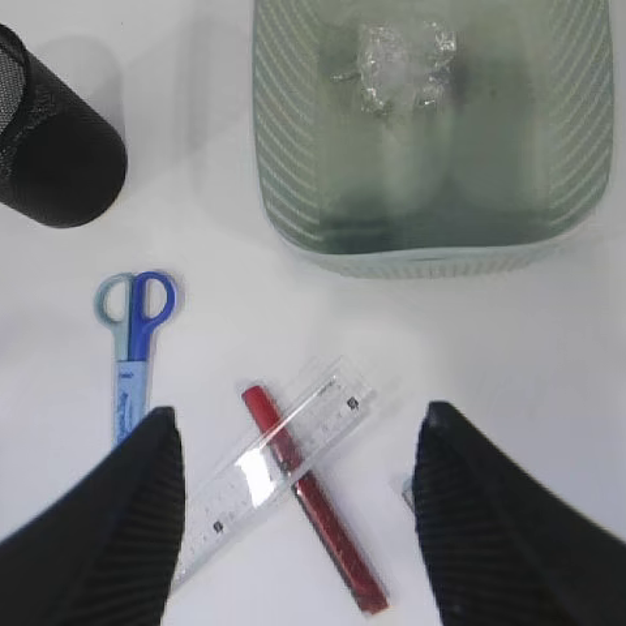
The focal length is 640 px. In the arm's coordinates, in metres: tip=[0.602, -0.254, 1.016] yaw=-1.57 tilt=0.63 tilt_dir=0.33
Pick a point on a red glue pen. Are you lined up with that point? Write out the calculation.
Red glue pen: at (318, 523)
Spot straight below the gripper: (389, 404)
Offset right in the picture ≈ -0.037 m
Offset up in the picture ≈ -0.059 m
Picture right, in the arm's axes = (cos(yaw), sin(yaw)) = (cos(-1.57), sin(-1.57)) = (0.001, -1.000)
Picture up, in the arm's axes = (-sin(yaw), cos(yaw)) = (1.000, 0.001)
Move = offset right * picture right + offset up * picture up = -0.037 * (0.001, -1.000) + (-0.059) * (1.000, 0.001) = (-0.059, 0.037) m
Target = tip + move = (0.602, -0.254) + (-0.059, 0.037) = (0.543, -0.217) m
Distance to move = sqrt((-0.059)^2 + 0.037^2) = 0.070 m
Lined up (within 0.02 m)? 0.070 >= 0.02, so no
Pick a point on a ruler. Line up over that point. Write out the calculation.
Ruler: at (274, 476)
Spot straight below the gripper: (389, 404)
Offset right in the picture ≈ -0.061 m
Offset up in the picture ≈ -0.037 m
Picture right, in the arm's axes = (cos(yaw), sin(yaw)) = (cos(-1.57), sin(-1.57)) = (0.001, -1.000)
Picture up, in the arm's axes = (-sin(yaw), cos(yaw)) = (1.000, 0.001)
Move = offset right * picture right + offset up * picture up = -0.061 * (0.001, -1.000) + (-0.037) * (1.000, 0.001) = (-0.037, 0.061) m
Target = tip + move = (0.602, -0.254) + (-0.037, 0.061) = (0.565, -0.193) m
Distance to move = sqrt((-0.037)^2 + 0.061^2) = 0.071 m
Lined up to begin with (within 0.02 m)? 0.071 >= 0.02, so no
